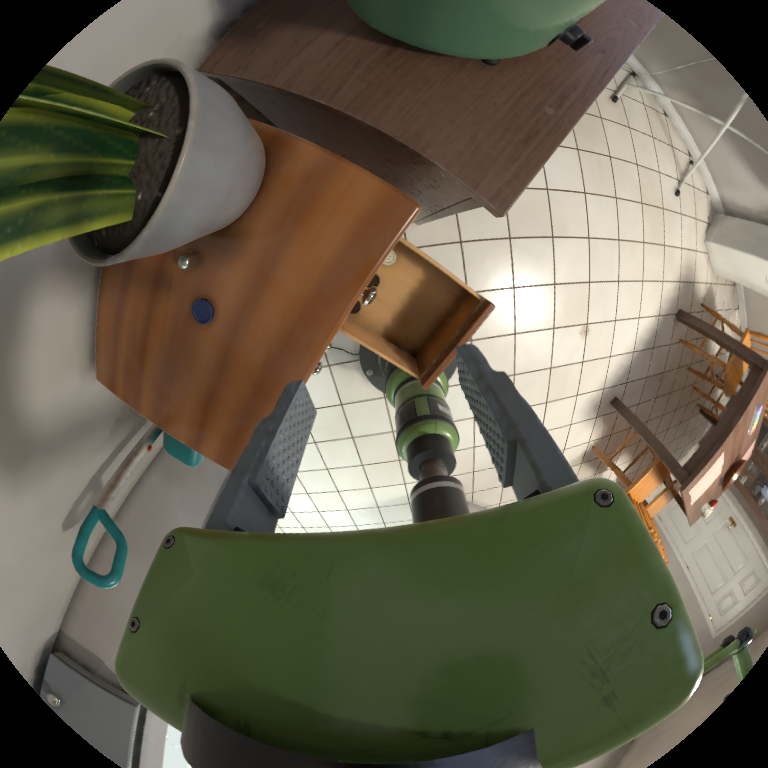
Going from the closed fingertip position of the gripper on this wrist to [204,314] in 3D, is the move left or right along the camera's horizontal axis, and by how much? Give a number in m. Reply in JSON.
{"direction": "left", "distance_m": 0.195}

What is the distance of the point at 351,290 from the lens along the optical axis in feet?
0.834

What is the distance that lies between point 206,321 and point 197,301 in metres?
0.025

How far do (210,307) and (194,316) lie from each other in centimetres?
2.6

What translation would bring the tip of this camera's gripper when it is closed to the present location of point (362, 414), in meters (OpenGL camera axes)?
(-0.102, -0.150, -1.193)

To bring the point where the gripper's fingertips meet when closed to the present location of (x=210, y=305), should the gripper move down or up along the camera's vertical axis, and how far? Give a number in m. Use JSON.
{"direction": "up", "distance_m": 0.080}

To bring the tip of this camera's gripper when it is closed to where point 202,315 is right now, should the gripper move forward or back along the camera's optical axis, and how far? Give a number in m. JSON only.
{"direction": "forward", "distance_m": 0.111}

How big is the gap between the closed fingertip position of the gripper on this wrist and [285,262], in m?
0.172

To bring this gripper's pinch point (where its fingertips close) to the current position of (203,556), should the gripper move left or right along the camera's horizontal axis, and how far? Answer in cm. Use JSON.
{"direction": "left", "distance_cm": 3.7}

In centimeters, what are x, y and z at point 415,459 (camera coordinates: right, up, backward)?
(6.9, -16.5, -59.4)

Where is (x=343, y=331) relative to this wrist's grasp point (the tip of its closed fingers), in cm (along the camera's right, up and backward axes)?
(-6.6, 8.4, -31.1)

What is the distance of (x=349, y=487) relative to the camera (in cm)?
161.5

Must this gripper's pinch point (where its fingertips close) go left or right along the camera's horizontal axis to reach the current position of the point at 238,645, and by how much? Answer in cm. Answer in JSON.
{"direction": "left", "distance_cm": 2.2}

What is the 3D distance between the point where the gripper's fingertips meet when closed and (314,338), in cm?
15.5

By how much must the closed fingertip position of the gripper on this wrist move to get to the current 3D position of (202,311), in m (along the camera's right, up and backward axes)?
(-0.197, 0.076, -0.109)

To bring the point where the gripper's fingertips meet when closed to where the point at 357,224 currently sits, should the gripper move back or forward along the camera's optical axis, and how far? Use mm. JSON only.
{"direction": "forward", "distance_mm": 77}

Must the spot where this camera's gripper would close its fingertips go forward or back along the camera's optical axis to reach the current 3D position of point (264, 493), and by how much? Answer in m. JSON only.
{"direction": "back", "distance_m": 0.062}

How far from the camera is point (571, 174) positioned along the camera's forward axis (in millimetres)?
754

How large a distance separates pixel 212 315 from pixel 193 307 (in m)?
0.027

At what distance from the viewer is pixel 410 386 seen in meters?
0.787
